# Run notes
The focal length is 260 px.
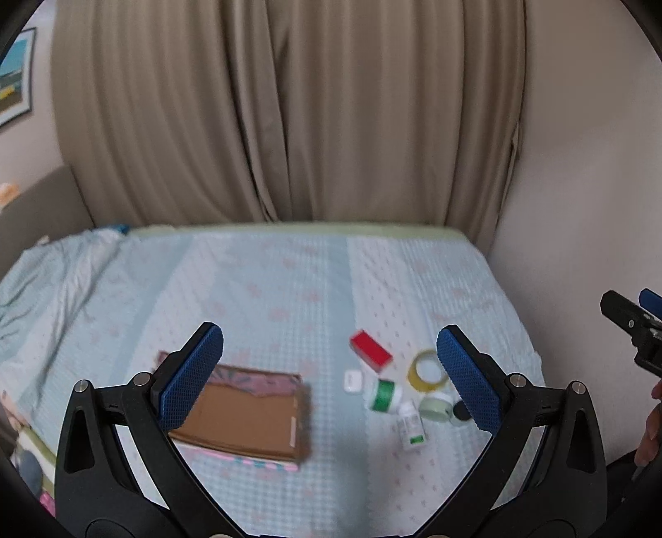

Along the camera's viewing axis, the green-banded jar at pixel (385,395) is 16 inches out.
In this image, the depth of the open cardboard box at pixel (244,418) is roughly 16 inches.
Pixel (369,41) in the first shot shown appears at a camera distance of 23 inches.
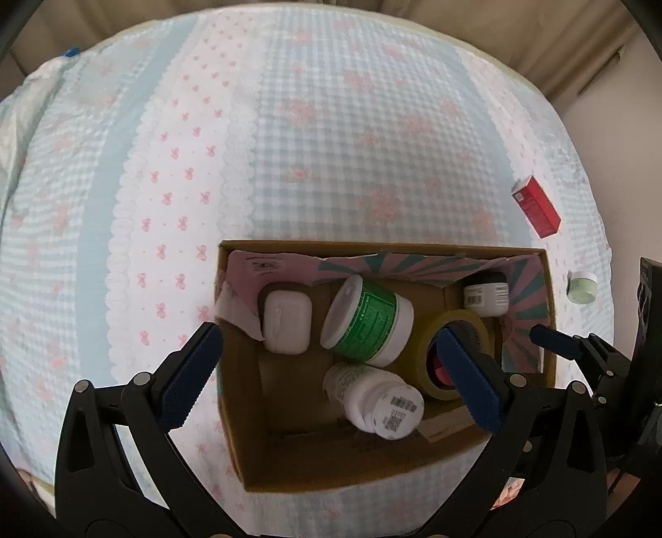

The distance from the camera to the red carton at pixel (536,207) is 12 inches.
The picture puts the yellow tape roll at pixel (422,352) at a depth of 8 inches.
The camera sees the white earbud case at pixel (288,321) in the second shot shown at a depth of 8 inches.
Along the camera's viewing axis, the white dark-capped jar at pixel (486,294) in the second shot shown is 9 inches out.
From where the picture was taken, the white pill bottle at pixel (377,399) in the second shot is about 5 inches away.
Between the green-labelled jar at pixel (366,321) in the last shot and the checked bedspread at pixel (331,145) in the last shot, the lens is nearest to the green-labelled jar.
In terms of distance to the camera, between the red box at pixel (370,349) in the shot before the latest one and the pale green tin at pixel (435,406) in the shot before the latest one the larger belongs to the red box.
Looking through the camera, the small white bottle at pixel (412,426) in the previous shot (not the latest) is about 15 inches away.
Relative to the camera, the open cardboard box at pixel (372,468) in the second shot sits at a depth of 5 inches.
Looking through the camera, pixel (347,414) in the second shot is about 6 inches away.
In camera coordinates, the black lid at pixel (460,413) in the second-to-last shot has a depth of 15 inches.
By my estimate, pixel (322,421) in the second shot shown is 8 inches from the camera.
